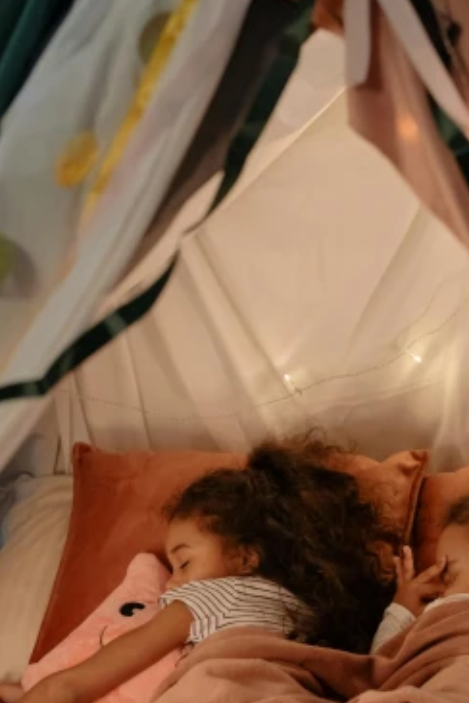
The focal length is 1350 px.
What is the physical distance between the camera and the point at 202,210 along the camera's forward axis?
1.32m

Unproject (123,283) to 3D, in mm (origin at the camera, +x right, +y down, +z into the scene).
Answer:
(-102, -63, 1258)

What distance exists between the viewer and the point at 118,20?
123cm

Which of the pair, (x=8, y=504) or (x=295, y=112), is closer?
(x=295, y=112)

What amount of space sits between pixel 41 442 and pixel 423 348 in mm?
723

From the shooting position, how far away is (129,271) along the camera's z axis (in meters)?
1.25

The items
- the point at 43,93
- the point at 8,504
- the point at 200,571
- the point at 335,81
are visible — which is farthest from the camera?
the point at 8,504

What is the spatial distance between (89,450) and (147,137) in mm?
1239

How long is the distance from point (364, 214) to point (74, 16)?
1170mm

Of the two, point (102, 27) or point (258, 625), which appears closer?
point (102, 27)

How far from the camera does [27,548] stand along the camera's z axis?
2.33m

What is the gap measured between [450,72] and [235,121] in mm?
207

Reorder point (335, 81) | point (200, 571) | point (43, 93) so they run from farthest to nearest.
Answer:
point (200, 571) → point (335, 81) → point (43, 93)

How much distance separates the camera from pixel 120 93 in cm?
121

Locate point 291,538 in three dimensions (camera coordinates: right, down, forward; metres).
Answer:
(0.09, 0.28, 2.03)

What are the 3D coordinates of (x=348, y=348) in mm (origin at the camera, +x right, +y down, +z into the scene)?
(201, -5, 2361)

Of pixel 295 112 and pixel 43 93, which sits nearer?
pixel 43 93

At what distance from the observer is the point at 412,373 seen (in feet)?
7.68

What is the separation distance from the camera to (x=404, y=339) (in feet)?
7.68

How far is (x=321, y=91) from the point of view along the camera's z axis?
174cm

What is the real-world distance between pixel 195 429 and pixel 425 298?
48cm

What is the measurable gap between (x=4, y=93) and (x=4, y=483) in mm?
1378

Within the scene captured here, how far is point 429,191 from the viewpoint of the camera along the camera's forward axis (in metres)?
1.30
